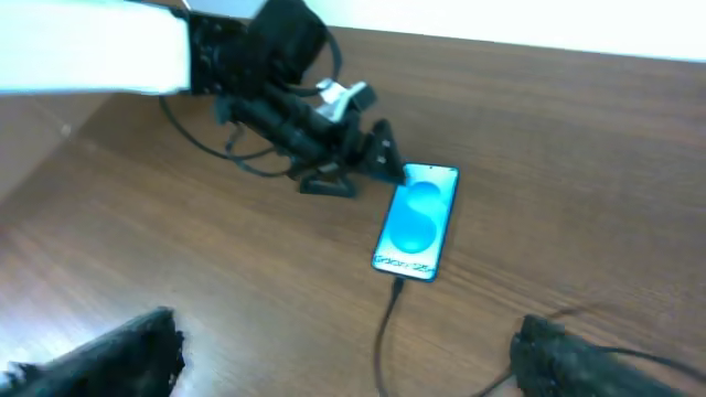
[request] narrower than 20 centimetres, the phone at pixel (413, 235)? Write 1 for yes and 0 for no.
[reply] 1
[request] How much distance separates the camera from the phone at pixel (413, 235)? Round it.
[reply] Maybe 43 centimetres.
